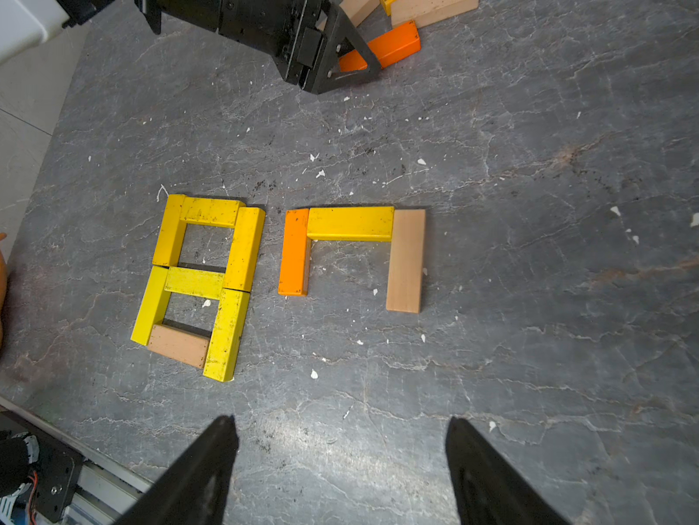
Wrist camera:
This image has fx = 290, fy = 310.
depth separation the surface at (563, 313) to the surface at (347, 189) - 3.4 inches
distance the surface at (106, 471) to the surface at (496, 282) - 19.0 inches
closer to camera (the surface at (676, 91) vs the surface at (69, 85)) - the surface at (676, 91)
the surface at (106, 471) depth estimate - 13.7 inches
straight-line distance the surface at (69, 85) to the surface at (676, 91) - 37.3 inches
